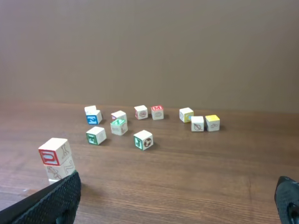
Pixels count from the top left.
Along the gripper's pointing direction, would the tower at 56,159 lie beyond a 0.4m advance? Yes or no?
No
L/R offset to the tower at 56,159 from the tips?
Left: 0.185m
